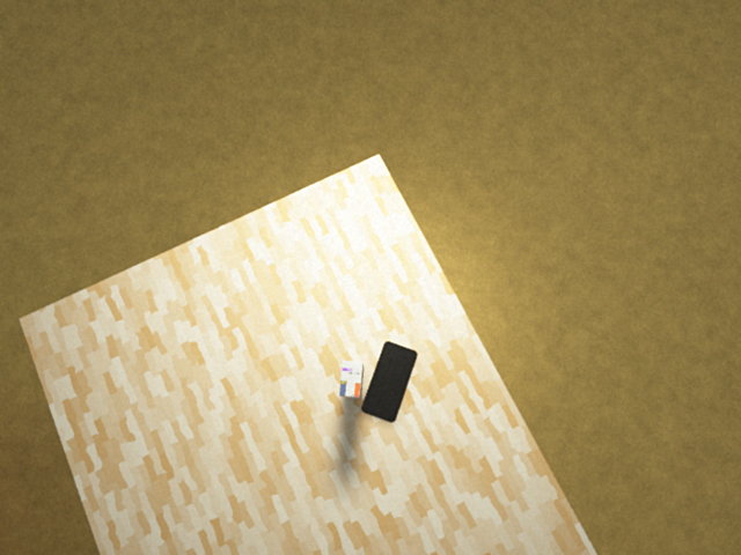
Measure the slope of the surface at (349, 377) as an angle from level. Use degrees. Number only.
0
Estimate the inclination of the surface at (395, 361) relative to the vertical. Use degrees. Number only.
90
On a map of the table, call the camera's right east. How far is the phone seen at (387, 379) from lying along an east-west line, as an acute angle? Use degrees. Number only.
70
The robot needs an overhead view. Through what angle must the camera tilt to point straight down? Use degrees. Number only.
14
